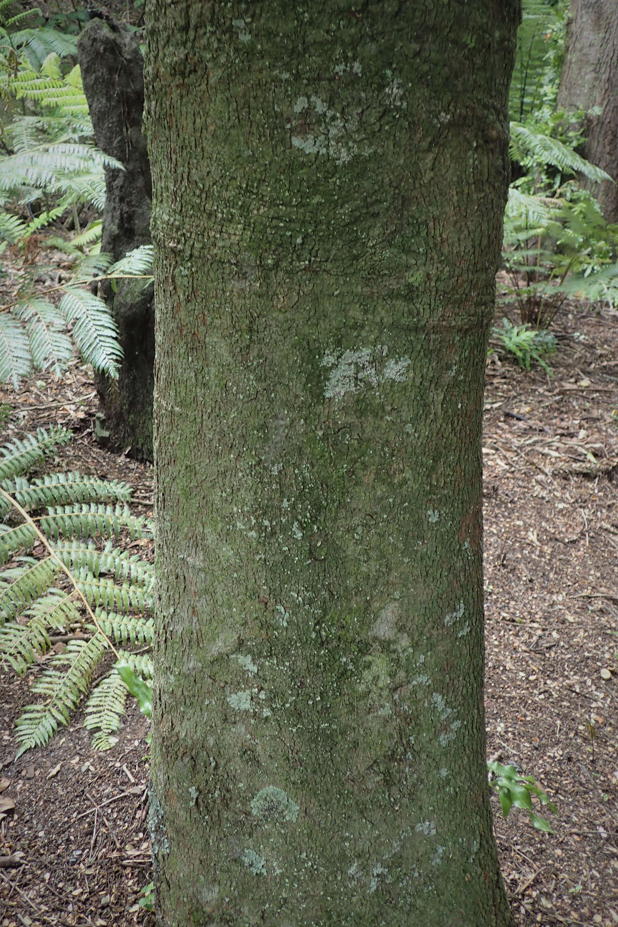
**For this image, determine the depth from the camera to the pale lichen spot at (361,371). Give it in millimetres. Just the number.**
705

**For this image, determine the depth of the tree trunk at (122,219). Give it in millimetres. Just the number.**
1752

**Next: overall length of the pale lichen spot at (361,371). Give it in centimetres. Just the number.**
6.5

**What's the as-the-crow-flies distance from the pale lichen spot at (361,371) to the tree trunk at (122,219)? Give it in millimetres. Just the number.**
1204

